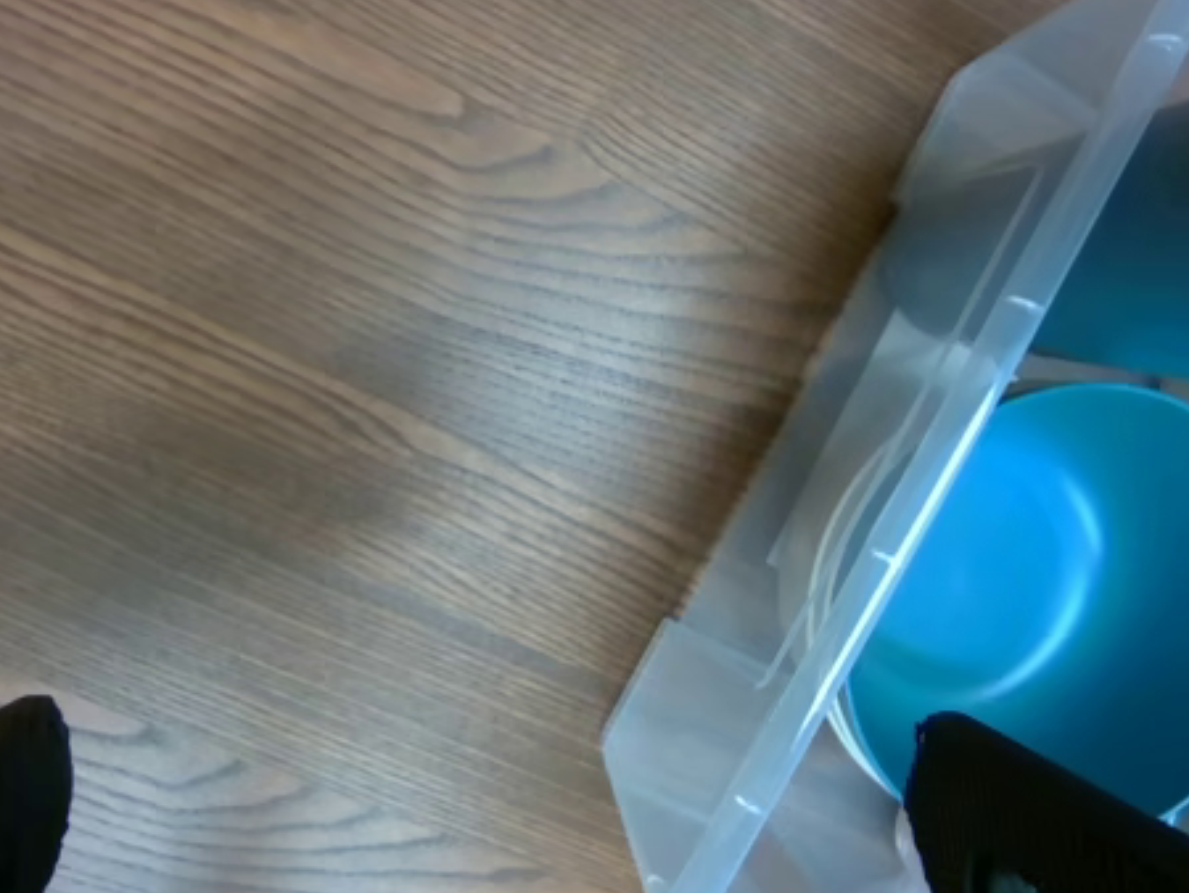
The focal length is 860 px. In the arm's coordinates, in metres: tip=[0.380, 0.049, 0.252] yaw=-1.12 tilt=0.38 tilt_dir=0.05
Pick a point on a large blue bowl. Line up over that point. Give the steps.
Large blue bowl: at (1084, 624)
Where the gripper would land: (395, 453)
Offset right in the picture ≈ 0.286 m
Offset up in the picture ≈ -0.067 m
Picture right, in the arm's axes = (cos(yaw), sin(yaw)) = (cos(-1.12), sin(-1.12)) = (0.436, -0.900)
Picture up, in the arm's axes = (-sin(yaw), cos(yaw)) = (0.900, 0.436)
Move = offset right × picture right + offset up × picture up = 0.286 × (0.436, -0.900) + (-0.067) × (0.900, 0.436) = (0.064, -0.287) m
Target = tip + move = (0.380, 0.049) + (0.064, -0.287) = (0.444, -0.238) m
Distance to move = √(0.064² + (-0.287)²) = 0.294 m
Lined up before the move (within 0.02 m)? 0.294 ≥ 0.02, so no
